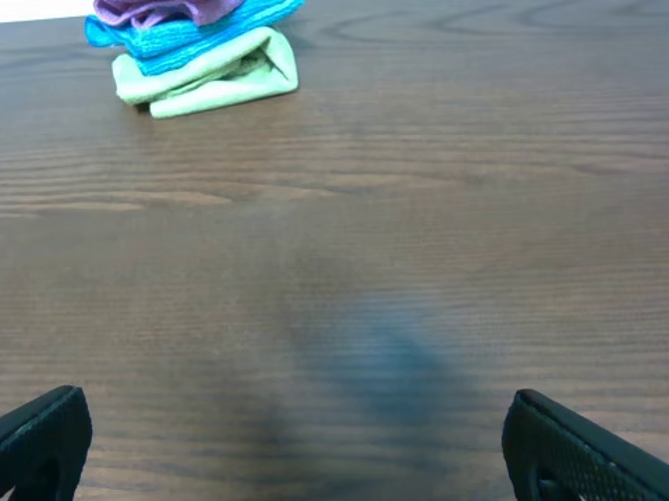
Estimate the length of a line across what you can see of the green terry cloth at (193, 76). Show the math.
True size ≈ 14.9 cm
Edges: (118, 91), (293, 57)
Size in the image = sqrt((293 - 118)^2 + (91 - 57)^2) = 178 px
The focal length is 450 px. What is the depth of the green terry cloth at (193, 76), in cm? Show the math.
Distance = focal length * true size / size in the image = 450 * 14.9 / 178 = 37.7 cm
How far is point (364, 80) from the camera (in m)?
0.409
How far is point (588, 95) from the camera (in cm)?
37.2
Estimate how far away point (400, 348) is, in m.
0.236
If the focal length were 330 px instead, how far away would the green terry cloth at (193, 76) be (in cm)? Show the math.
Distance = focal length * true size / size in the image = 330 * 14.9 / 178 = 27.6 cm
